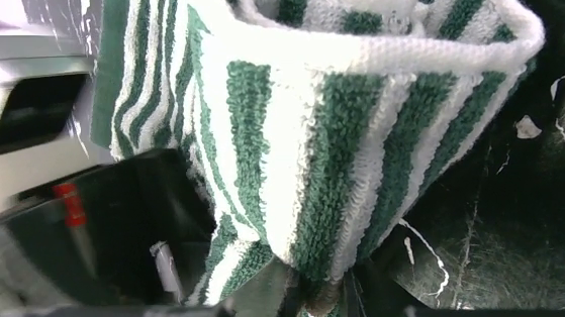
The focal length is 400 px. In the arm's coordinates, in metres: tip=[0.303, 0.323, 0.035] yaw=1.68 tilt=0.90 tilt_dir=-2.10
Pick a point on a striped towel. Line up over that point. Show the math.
Striped towel: pixel (317, 75)
Going straight down, the gripper lands at: (366, 218)
Offset right in the image ≈ 0.044 m, after correcting for the viewing angle (in raw pixels, the point is left of the landing spot)
Offset up in the image ≈ 0.067 m
Image right, in the arm's axes = (cos(yaw), sin(yaw)) = (cos(1.68), sin(1.68)) = (-0.109, 0.994)
Image up, in the arm's axes = (-sin(yaw), cos(yaw)) = (-0.994, -0.109)
Move = offset right · image right + offset up · image up = 0.044 · (-0.109, 0.994) + 0.067 · (-0.994, -0.109) = (-0.071, 0.036) m
New position = tip + move = (0.303, 0.323) + (-0.071, 0.036) = (0.232, 0.359) m
Distance to move = √((-0.071)² + 0.036²) = 0.080 m
Already lined up (within 0.02 m)? 0.080 ≥ 0.02, so no
